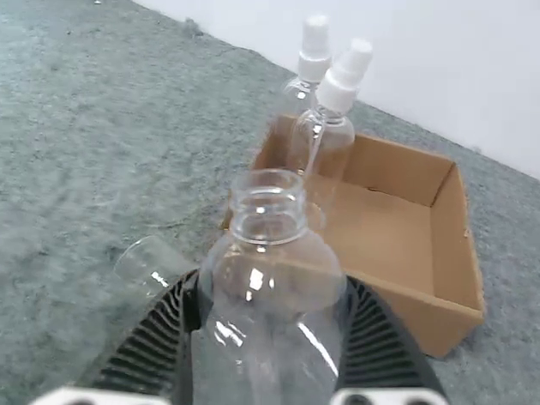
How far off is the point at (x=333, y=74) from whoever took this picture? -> 25.6 cm
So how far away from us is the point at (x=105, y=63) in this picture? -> 50.6 cm
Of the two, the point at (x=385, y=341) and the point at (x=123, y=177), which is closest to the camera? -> the point at (x=385, y=341)
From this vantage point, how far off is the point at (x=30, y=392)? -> 21.5 cm
